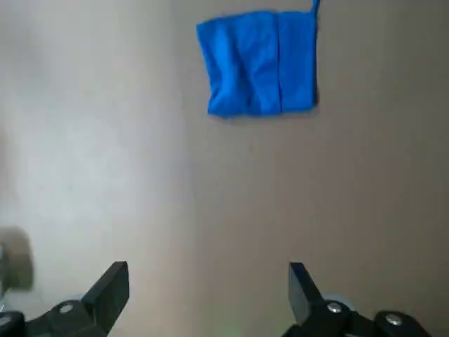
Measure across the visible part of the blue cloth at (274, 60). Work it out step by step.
Real size ≈ 16.5 cm
Edge pixels: (207, 70), (315, 54)
Size in pixels = √((315 - 207)² + (70 - 54)²) = 109 px
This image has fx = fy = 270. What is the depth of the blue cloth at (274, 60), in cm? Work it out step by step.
Depth = focal length · real size / size in pixels = 270 · 16.5 / 109 = 40.9 cm
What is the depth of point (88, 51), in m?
0.428
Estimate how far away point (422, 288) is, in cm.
53.5
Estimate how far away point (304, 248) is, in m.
0.521
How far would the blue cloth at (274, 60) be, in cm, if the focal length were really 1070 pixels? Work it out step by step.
Depth = focal length · real size / size in pixels = 1070 · 16.5 / 109 = 162.0 cm
